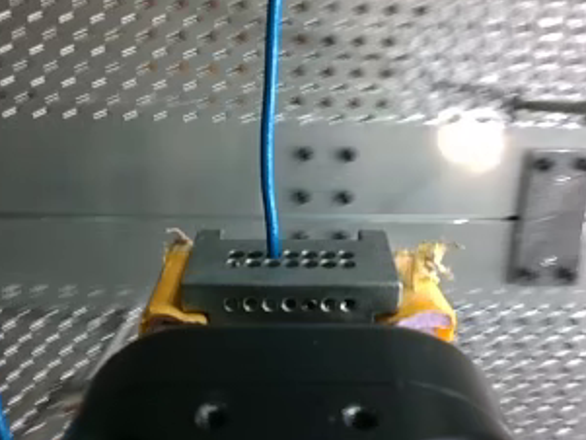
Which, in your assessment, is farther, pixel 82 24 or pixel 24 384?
pixel 24 384

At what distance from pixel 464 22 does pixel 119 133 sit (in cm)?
24.5

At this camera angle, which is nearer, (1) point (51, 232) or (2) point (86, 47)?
(2) point (86, 47)

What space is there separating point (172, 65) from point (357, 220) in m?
0.168

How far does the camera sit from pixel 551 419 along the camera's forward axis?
47.0 cm

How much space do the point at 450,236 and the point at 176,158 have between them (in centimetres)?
20.6

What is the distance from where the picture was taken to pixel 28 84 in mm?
388

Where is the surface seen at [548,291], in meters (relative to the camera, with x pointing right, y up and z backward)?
(0.193, -0.054, -0.444)

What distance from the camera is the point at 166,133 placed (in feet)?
1.315

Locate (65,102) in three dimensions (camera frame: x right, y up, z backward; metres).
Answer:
(-0.153, 0.079, -0.392)

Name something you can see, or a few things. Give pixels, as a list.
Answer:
- connector (287, 275)
- blue cable (269, 108)

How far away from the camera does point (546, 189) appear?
1.385ft

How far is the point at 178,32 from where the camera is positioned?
38.7cm

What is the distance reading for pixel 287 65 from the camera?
1.298 feet

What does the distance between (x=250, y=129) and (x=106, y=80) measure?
0.101 m

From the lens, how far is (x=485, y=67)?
40.4cm

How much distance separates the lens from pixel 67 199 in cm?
40.7

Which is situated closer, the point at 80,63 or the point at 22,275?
the point at 80,63
